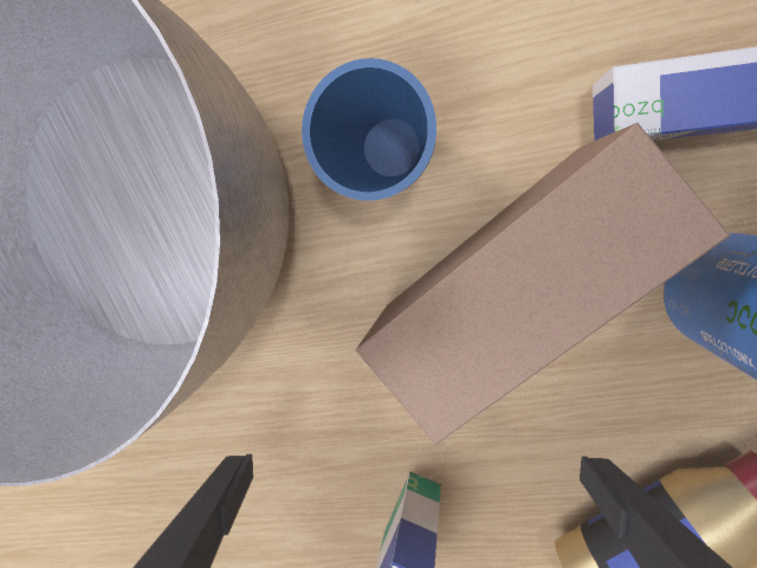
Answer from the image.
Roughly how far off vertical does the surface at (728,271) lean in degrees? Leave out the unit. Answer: 0
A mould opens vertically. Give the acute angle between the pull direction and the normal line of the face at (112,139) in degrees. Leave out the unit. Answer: 0
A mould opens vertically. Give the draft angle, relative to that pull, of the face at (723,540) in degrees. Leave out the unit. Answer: 74
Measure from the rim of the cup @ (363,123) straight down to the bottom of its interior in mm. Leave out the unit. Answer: 63
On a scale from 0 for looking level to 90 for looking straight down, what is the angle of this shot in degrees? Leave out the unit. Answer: 76
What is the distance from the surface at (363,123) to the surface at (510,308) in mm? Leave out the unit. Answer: 116
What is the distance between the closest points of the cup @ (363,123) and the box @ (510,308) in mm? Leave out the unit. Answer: 33
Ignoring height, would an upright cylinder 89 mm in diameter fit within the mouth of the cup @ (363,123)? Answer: no
